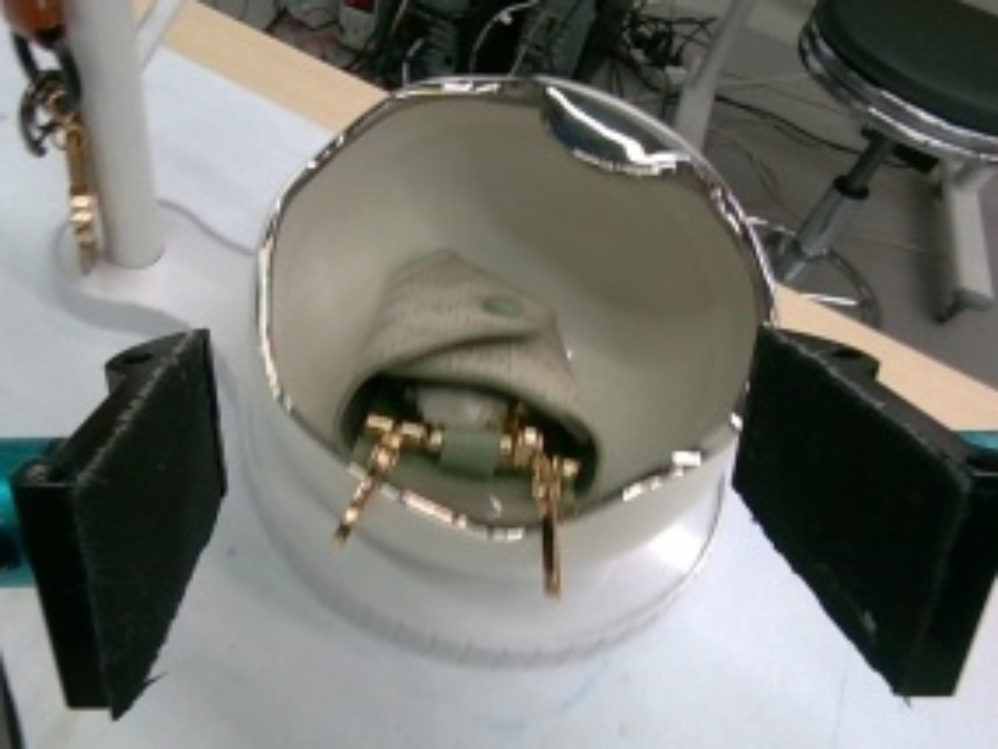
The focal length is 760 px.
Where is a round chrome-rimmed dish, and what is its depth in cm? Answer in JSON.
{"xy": [520, 173], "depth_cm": 22.3}
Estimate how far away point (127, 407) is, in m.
0.084
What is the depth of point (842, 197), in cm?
103.8
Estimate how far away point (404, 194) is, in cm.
22.5
